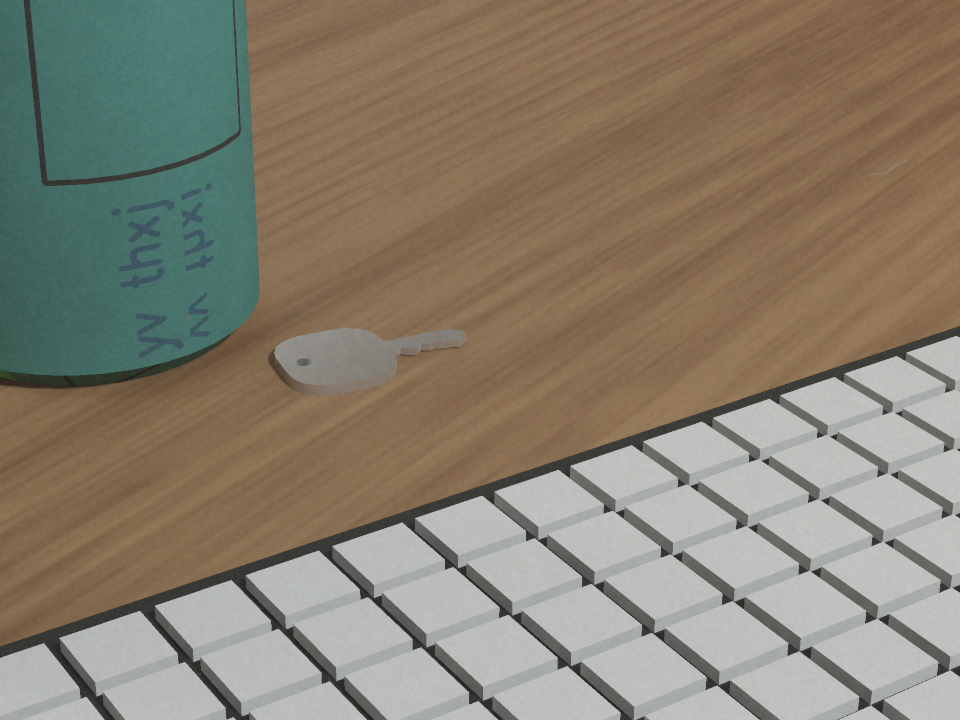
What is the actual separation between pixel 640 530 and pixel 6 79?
17.1cm

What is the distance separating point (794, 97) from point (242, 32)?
0.798 ft

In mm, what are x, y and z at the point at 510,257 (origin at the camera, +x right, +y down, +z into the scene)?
(8, -28, 566)

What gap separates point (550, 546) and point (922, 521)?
76mm

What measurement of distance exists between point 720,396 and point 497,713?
0.500ft

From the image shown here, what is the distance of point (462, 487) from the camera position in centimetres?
46.0

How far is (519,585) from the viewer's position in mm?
395

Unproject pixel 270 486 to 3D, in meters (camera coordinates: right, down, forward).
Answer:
(-0.046, 0.028, 0.459)

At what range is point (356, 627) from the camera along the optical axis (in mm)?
383

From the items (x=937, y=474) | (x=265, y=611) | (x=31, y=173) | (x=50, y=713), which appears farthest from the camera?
(x=31, y=173)

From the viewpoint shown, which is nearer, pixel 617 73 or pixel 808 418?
pixel 808 418

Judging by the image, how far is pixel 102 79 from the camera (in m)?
0.460

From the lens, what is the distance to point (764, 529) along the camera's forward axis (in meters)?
0.415

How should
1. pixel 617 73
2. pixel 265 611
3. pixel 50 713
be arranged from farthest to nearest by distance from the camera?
pixel 617 73 → pixel 265 611 → pixel 50 713

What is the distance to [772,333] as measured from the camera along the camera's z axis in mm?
527

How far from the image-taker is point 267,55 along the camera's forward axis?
2.326ft

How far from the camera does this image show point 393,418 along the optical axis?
0.487m

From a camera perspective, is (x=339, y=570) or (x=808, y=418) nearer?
(x=339, y=570)

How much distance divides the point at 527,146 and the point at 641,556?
10.02 inches

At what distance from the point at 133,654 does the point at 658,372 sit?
177 millimetres

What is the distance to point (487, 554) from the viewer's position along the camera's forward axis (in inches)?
16.10

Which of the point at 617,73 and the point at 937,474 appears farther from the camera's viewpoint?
the point at 617,73

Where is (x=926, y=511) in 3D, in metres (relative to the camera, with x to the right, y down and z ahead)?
(0.090, 0.031, 0.420)
